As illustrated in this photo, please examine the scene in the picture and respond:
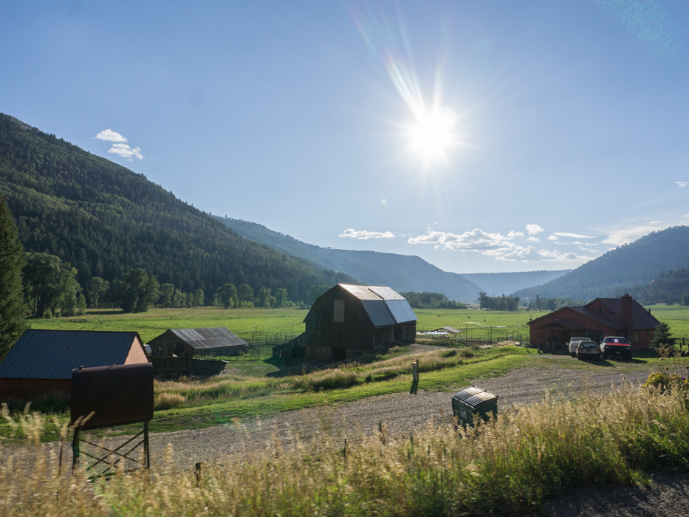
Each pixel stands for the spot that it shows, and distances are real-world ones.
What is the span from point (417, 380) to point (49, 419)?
55.2 feet

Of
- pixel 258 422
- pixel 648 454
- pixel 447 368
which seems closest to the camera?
pixel 648 454

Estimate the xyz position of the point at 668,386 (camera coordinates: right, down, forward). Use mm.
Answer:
(7715, 3064, 9211)

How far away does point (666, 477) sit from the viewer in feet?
17.0

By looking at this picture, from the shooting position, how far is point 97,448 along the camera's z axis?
460 inches

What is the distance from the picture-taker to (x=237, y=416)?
15.2m

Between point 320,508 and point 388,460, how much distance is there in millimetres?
984

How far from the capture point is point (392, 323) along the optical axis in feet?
149

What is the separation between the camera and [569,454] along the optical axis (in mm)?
5349

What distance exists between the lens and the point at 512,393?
16605mm

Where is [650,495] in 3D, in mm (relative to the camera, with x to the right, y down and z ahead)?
(3758, 2910, 4744)

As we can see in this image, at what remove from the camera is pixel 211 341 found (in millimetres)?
45971

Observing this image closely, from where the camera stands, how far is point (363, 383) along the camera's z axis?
21582 mm

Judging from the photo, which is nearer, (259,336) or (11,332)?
(11,332)

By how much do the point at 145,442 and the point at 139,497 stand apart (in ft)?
13.2

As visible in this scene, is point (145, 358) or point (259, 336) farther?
point (259, 336)

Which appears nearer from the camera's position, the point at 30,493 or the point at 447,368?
the point at 30,493

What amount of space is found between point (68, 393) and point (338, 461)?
2208cm

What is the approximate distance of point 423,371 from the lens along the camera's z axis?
24819 millimetres

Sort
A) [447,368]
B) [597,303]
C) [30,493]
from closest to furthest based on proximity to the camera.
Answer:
[30,493]
[447,368]
[597,303]

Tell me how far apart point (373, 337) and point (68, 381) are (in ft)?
89.0

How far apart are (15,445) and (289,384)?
11970 millimetres

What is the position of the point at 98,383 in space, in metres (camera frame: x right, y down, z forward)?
(-4.83, 2.47, 7.59)
